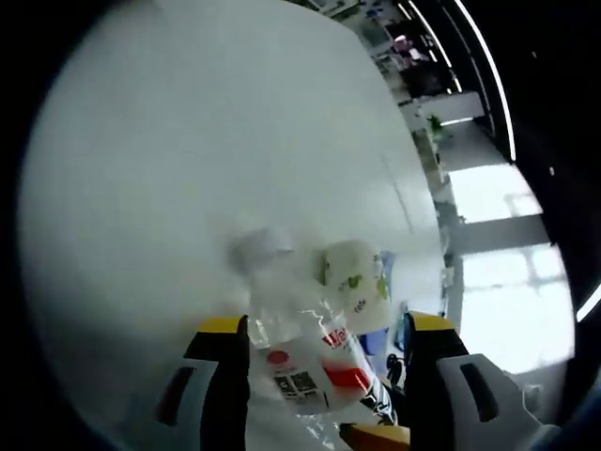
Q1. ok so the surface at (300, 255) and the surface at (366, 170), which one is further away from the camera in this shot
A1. surface at (366, 170)

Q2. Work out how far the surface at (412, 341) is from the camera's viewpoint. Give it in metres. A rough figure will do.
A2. 0.08

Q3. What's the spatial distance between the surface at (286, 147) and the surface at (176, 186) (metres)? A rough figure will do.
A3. 0.11

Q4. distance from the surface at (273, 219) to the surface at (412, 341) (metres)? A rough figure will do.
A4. 0.13

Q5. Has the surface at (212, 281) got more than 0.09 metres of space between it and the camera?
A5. yes

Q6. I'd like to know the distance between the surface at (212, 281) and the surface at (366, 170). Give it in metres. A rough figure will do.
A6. 0.29

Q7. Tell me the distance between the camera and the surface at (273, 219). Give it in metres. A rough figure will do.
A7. 0.16

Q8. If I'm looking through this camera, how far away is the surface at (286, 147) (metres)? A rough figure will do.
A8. 0.18

